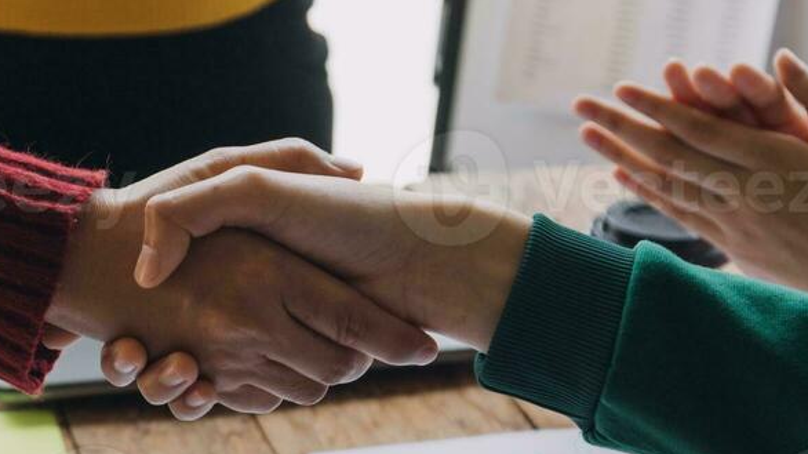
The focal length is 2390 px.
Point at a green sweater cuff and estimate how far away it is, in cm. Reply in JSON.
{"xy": [560, 322], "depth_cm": 101.8}
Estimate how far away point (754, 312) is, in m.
1.004
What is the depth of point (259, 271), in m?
1.098
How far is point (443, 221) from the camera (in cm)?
108.4
